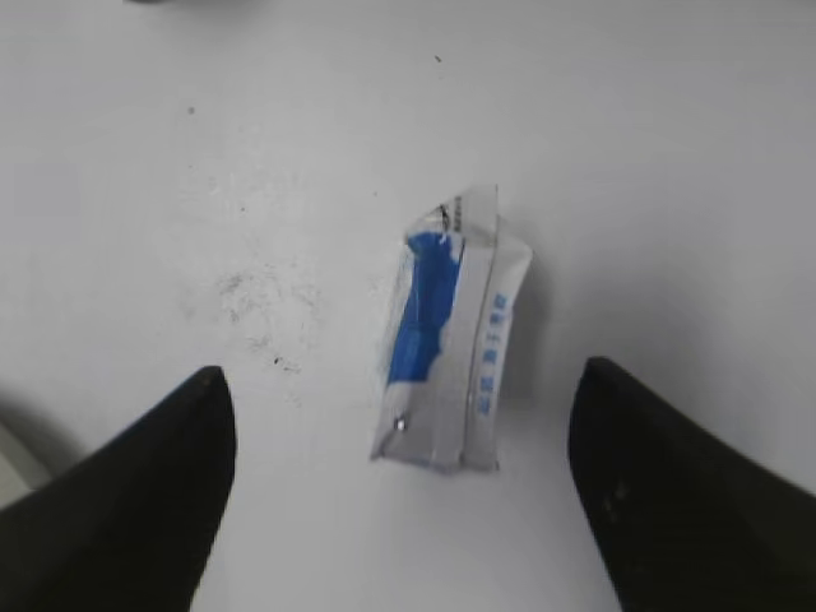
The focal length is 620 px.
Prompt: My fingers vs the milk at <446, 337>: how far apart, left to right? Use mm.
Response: 12 millimetres right.

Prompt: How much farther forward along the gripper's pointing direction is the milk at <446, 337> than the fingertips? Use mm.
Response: 45 millimetres.

